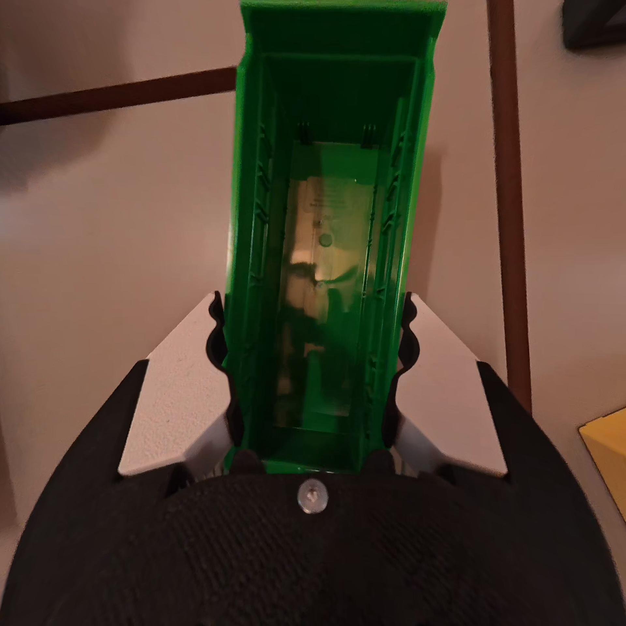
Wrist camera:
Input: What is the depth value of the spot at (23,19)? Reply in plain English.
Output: Roughly 24.9 cm from the viewpoint.
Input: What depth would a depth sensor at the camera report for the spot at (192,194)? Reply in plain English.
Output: Close to 24.7 cm.
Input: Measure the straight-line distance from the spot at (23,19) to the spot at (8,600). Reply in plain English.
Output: It comes to 44.7 cm.
